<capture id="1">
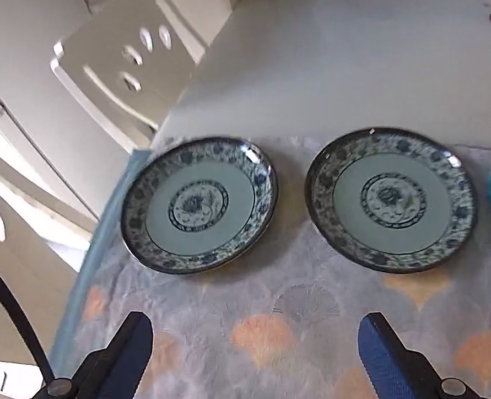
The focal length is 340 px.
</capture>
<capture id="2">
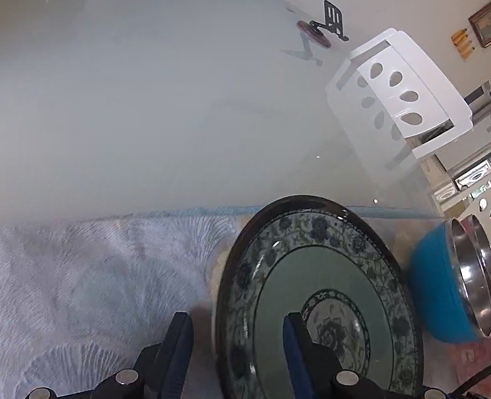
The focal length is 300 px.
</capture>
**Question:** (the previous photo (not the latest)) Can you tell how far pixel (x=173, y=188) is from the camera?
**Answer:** 15.2 inches

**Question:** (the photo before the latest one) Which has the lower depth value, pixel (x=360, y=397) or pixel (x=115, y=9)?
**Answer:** pixel (x=360, y=397)

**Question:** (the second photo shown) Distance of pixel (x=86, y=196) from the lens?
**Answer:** 4.9 inches

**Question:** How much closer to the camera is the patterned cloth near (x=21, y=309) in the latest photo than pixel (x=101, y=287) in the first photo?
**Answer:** 9.6 inches

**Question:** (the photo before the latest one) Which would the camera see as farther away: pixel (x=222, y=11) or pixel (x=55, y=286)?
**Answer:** pixel (x=222, y=11)

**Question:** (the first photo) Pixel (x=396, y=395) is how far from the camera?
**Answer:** 2.9 inches

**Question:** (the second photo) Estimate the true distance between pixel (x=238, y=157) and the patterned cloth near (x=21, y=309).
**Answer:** 6.3 inches

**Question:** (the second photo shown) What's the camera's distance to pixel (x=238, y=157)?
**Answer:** 8.1 inches

